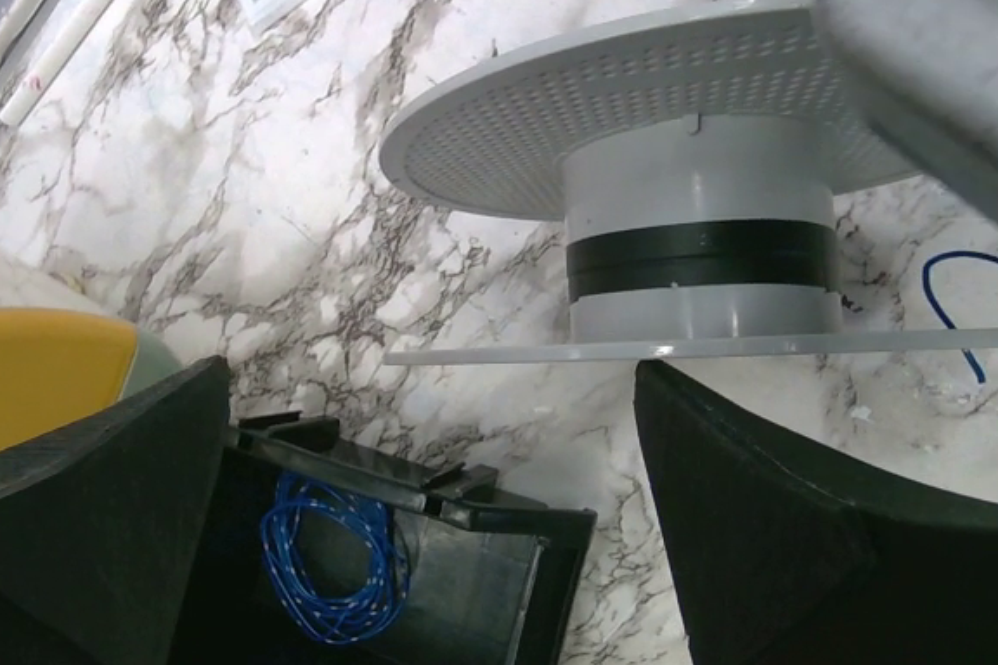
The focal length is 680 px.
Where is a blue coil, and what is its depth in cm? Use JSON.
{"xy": [345, 619], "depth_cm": 33.4}
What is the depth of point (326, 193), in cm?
38.0
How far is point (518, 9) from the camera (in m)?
0.35
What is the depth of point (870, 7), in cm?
6.2
